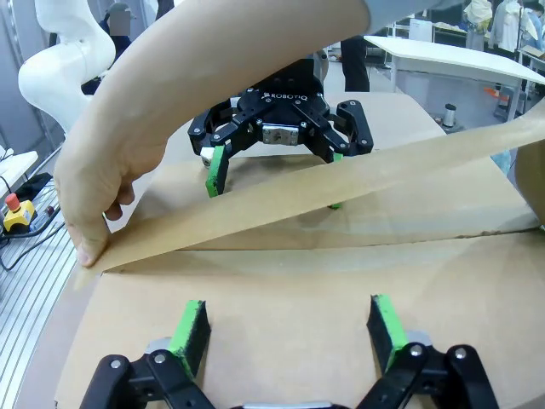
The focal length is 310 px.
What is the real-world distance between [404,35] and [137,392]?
4741 millimetres

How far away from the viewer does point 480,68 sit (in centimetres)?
113.9

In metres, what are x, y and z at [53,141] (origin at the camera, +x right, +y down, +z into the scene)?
(-2.444, -0.786, 2.733)

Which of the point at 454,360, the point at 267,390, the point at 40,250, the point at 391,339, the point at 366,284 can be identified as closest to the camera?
the point at 454,360

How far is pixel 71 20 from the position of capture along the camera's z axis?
0.414 m

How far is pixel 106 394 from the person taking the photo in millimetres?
77

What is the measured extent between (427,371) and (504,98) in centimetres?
452.8

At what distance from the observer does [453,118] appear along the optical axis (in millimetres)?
1507

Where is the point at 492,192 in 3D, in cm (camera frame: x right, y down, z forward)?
(19.9, -1.8, 22.9)

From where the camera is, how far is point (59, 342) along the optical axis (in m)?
0.255

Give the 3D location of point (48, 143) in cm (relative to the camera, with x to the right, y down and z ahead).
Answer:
(-247.2, -75.8, 267.4)

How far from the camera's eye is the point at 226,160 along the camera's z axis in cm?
24.3

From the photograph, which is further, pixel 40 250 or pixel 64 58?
pixel 40 250

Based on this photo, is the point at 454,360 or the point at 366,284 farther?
the point at 366,284

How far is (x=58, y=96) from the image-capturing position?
0.447 metres

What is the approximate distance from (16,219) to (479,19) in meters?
5.563

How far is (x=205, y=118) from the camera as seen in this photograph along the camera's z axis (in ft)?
0.807

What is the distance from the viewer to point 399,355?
0.092 m

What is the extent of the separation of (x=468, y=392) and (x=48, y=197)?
0.948 meters

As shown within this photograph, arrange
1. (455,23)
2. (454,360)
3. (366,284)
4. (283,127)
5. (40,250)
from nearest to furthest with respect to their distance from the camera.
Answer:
(454,360)
(366,284)
(283,127)
(40,250)
(455,23)

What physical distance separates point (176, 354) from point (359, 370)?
0.290ft

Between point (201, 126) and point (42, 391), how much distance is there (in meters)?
0.309
